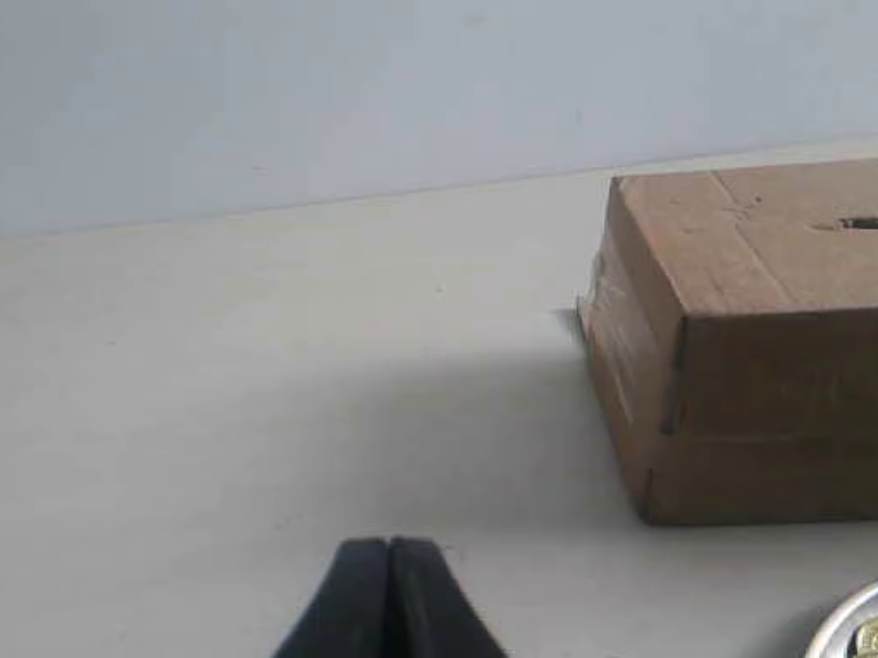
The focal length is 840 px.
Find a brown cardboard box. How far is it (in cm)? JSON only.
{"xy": [760, 309], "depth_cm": 30.1}
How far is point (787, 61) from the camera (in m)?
0.654
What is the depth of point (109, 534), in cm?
39.0
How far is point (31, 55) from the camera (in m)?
0.597
